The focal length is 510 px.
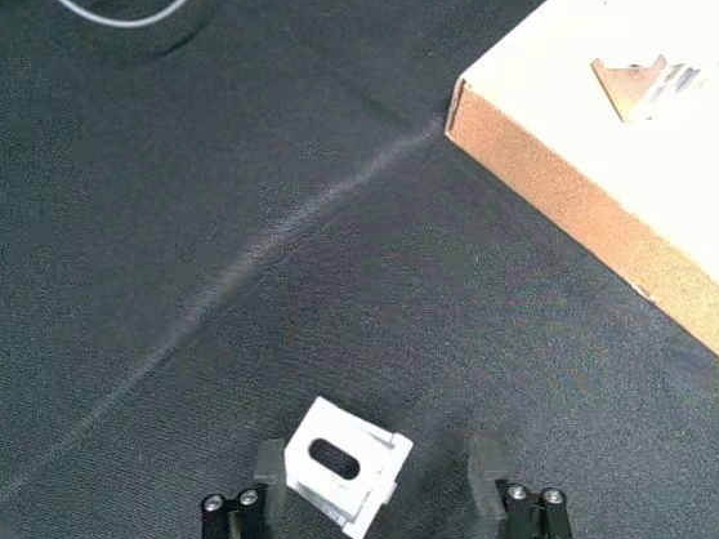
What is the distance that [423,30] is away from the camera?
0.928 feet

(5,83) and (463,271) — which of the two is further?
(5,83)

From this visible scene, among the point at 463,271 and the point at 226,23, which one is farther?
the point at 226,23

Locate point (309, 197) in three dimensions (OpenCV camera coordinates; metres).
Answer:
(-0.024, -0.034, 0.241)

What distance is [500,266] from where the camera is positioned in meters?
0.23

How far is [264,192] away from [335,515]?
145 mm

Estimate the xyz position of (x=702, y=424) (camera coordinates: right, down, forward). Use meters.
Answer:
(0.142, 0.064, 0.211)

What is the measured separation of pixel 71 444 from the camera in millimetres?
197

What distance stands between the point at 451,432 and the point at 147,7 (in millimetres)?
273

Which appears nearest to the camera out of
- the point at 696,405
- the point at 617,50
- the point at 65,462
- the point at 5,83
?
the point at 65,462

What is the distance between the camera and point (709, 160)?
0.26m

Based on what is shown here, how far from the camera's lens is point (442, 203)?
0.799 feet

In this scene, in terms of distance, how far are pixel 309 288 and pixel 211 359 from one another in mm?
52

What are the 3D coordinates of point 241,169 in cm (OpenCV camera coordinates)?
(-5.7, -4.8, 24.5)

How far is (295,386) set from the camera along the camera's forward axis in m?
0.21

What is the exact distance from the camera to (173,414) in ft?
0.66

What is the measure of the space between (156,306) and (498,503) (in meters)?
0.16

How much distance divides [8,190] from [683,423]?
1.048 ft

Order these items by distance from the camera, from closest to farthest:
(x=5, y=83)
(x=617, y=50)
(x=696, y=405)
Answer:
(x=696, y=405), (x=5, y=83), (x=617, y=50)

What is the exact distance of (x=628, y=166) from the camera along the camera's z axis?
253 millimetres

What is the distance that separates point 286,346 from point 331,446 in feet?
0.15

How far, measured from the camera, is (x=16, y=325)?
8.38 inches

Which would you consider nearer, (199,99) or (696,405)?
(696,405)
